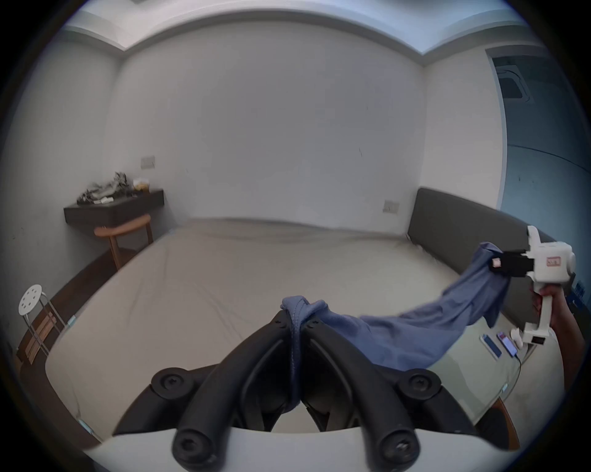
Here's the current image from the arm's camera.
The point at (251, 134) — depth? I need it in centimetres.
113
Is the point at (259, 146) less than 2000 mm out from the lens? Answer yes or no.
yes
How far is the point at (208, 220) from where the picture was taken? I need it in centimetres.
129
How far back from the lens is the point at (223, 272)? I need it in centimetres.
70
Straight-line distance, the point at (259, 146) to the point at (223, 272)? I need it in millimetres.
945
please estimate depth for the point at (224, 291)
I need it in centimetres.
59
